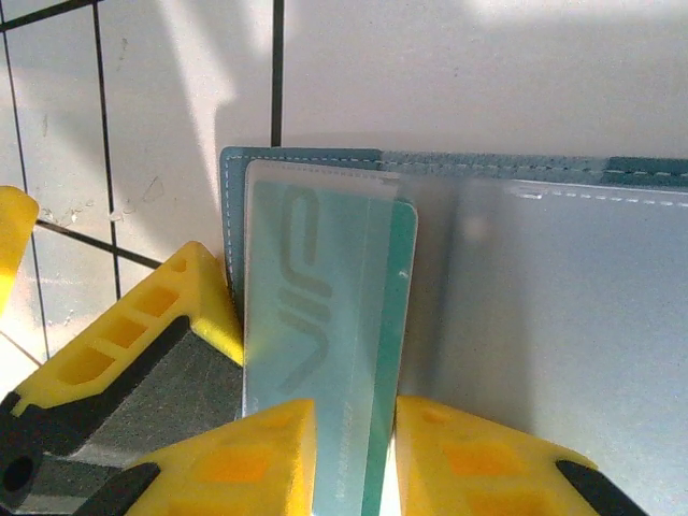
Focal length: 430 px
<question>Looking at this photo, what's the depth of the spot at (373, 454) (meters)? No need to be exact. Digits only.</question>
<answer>0.10</answer>
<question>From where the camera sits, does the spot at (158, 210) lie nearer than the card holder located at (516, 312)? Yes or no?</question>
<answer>no</answer>
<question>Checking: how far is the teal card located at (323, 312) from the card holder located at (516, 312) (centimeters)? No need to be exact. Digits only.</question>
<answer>4</answer>
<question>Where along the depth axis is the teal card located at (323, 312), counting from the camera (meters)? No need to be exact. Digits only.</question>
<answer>0.10</answer>
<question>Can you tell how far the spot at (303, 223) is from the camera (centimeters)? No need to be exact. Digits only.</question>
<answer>10</answer>
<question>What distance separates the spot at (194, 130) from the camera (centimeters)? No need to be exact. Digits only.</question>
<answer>14</answer>
